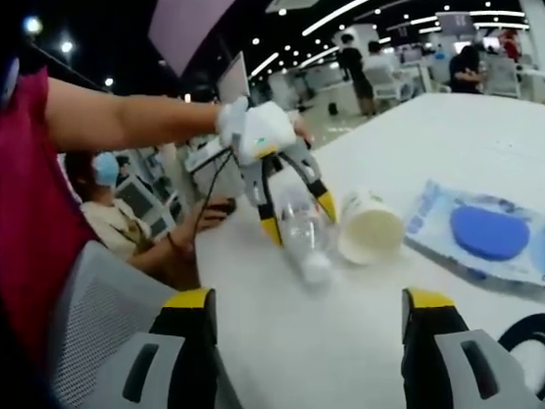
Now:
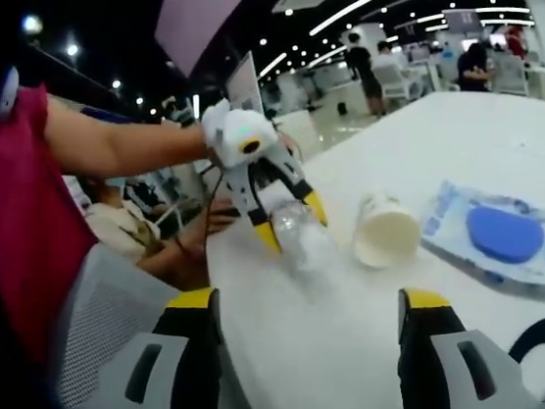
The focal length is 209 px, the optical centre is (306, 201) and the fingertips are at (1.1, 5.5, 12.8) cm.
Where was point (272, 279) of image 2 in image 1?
[269, 276]
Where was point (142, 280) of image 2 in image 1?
[135, 277]
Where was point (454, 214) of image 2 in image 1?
[438, 213]
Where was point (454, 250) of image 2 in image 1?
[437, 248]
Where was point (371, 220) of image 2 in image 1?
[355, 217]
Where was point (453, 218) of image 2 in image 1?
[437, 216]
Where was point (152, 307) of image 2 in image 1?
[143, 306]
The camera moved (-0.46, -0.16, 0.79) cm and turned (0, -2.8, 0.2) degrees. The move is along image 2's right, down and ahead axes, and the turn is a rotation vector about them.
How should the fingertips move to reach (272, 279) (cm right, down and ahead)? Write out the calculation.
Same point in image 1: (269, 276)
Lens distortion: small
Without the rotation = (269, 276) rotated by (0, 2.8, -0.2) degrees = (280, 276)
Parallax in x = 280 - 272 = 8 px, too small to triangulate
Depth by eye ≈ 26.6 cm
Right of the camera ≈ -4.7 cm
Down from the camera ≈ 10.6 cm
Offset = (right, down, depth) - fingertips = (-4.7, 10.6, 26.6) - (1.1, 5.5, 12.8) = (-5.8, 5.1, 13.8) cm
Is that point where the fingertips would close? no
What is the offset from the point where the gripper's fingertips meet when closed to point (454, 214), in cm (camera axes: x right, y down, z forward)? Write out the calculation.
Same point in image 1: (438, 213)
Lens distortion: too large to triangulate
Depth by eye ≈ 21.2 cm
Right of the camera ≈ 18.4 cm
Down from the camera ≈ 1.7 cm
Offset = (right, down, depth) - fingertips = (18.4, 1.7, 21.2) - (1.1, 5.5, 12.8) = (17.3, -3.8, 8.4) cm
Is that point where the fingertips would close? no
